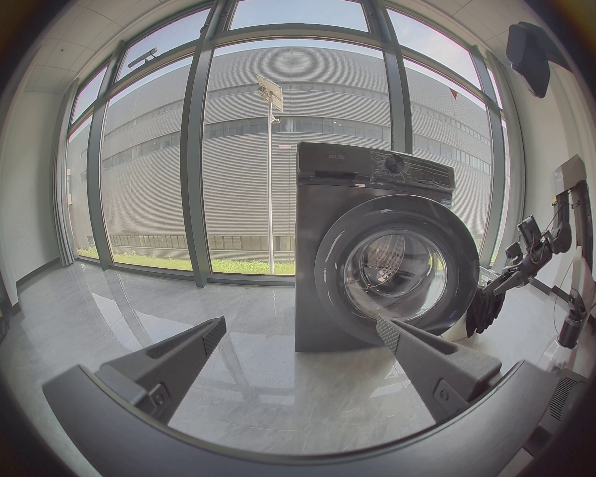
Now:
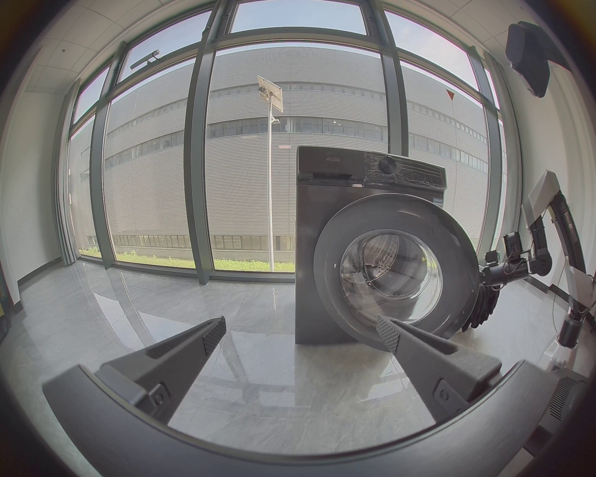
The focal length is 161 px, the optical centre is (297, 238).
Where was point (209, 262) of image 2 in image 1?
[207, 265]
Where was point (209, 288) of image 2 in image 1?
[207, 292]
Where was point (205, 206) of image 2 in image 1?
[204, 207]
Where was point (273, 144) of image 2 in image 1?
[273, 144]
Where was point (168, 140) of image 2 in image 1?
[168, 140]
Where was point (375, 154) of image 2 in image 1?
[382, 152]
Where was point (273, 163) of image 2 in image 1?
[273, 163]
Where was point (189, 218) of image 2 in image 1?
[187, 219]
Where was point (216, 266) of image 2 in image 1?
[214, 268]
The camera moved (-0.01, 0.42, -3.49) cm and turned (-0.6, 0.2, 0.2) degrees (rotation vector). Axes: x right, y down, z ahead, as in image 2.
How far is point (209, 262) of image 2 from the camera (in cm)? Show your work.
Same point in image 1: (207, 265)
Lens distortion: too large to triangulate
Estimated depth ≈ 123.8 cm
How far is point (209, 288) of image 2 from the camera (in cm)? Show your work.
Same point in image 1: (207, 292)
Lens distortion: too large to triangulate
Estimated depth ≈ 112.3 cm
